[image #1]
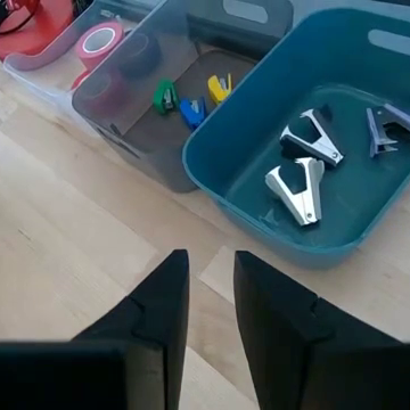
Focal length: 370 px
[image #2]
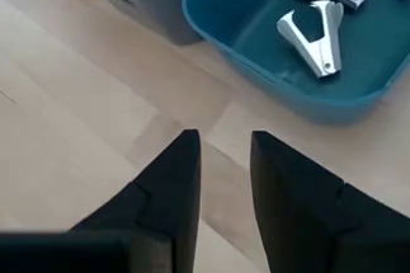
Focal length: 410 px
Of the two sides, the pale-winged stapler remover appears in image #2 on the right.
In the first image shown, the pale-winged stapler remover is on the right.
